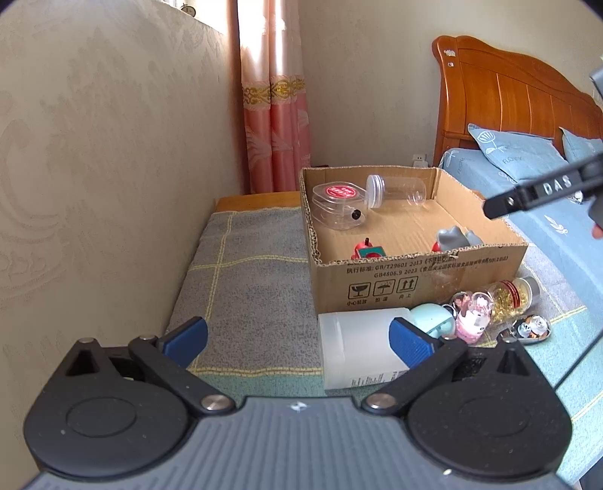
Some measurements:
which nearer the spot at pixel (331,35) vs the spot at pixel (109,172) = the spot at pixel (109,172)
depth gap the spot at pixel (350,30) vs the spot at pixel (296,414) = 97.6 centimetres
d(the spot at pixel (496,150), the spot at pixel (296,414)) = 142.6 centimetres
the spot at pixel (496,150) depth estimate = 100.6 centimetres
